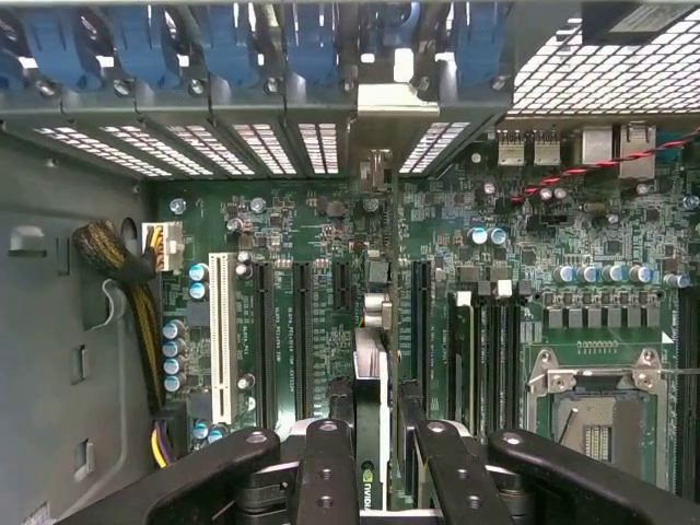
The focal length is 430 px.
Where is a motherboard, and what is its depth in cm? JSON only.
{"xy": [531, 312], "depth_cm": 22.8}
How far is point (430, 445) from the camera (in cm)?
9.8
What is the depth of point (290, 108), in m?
0.119
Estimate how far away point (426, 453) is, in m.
0.095
